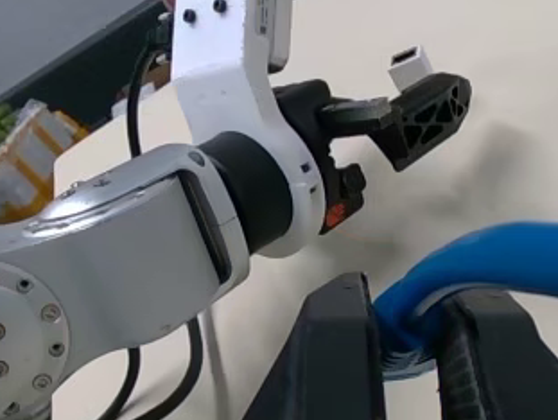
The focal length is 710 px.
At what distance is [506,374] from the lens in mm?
69

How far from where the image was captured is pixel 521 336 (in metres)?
0.07

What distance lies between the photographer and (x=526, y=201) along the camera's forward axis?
0.897 ft

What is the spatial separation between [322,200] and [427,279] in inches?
7.80

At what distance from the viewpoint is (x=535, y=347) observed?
2.88 inches

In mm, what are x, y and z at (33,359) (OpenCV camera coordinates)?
(-73, 45, 217)

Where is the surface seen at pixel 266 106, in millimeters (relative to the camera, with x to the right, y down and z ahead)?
(-4, -37, 263)

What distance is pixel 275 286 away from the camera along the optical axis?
32.2 cm

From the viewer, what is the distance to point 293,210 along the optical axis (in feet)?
0.88

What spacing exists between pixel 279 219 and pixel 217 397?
0.254 ft

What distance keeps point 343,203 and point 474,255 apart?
22.8cm

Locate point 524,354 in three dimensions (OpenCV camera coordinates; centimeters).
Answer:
(2.6, 1.5, 7.2)

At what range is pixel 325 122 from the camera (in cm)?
28.1

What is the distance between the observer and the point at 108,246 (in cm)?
22.4

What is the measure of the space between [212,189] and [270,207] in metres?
0.03

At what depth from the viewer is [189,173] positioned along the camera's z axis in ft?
0.78

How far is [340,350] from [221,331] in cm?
25.1

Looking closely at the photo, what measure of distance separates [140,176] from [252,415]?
17.3 cm
